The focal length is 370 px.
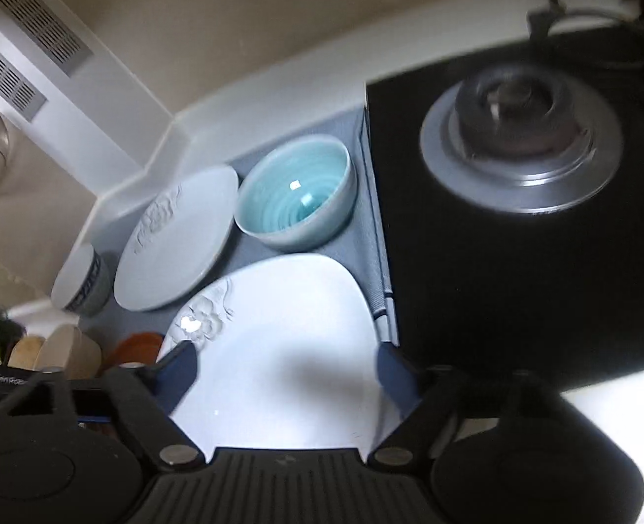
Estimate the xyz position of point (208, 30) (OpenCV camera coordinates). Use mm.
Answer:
(-172, -363, 476)

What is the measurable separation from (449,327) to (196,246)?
30.7 centimetres

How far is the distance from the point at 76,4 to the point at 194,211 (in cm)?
43.3

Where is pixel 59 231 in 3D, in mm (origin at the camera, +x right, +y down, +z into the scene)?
(-452, -53, 518)

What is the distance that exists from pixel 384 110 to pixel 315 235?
199mm

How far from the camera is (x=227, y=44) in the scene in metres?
0.497

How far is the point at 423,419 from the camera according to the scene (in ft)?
0.229

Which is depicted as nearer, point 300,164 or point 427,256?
point 427,256

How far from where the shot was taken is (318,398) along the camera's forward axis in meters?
0.250

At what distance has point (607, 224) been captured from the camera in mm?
218

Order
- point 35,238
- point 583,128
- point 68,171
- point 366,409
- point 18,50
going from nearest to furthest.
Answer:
point 366,409 < point 583,128 < point 18,50 < point 35,238 < point 68,171

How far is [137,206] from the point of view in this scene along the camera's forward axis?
0.592 meters

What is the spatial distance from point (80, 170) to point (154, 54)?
9.62 inches

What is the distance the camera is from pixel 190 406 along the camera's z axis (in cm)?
29.4

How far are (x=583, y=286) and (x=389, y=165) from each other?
0.217 m

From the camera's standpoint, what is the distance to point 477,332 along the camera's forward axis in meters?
0.231

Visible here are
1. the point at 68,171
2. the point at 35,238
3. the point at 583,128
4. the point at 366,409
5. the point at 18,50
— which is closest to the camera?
the point at 366,409

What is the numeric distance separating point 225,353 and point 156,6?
51.9 cm

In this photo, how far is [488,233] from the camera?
266 millimetres

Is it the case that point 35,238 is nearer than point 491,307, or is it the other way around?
point 491,307

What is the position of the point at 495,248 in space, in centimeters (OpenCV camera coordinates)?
(13.1, -1.0, 25.7)

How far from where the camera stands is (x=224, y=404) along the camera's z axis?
28.2cm

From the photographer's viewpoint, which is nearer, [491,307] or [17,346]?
[491,307]
